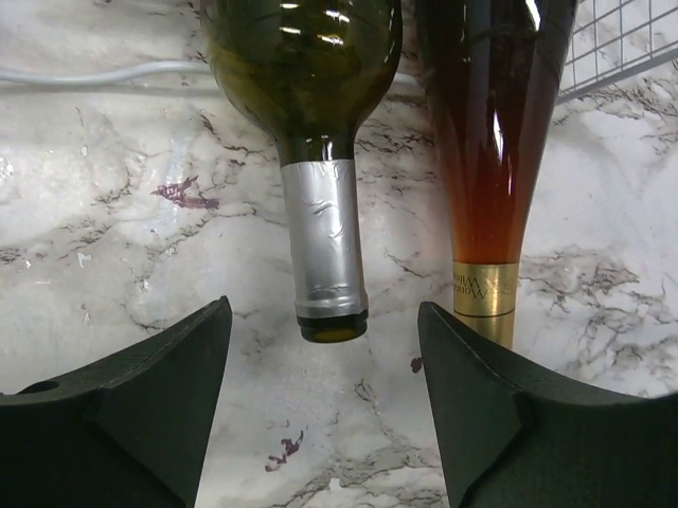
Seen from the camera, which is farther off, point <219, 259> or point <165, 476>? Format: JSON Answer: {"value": "point <219, 259>"}
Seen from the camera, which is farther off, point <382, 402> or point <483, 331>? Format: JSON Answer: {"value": "point <382, 402>"}
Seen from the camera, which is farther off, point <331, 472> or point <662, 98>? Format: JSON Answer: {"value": "point <662, 98>"}
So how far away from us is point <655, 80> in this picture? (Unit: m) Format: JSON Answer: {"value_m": 0.274}
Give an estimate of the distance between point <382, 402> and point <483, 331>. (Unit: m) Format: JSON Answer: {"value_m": 0.069}
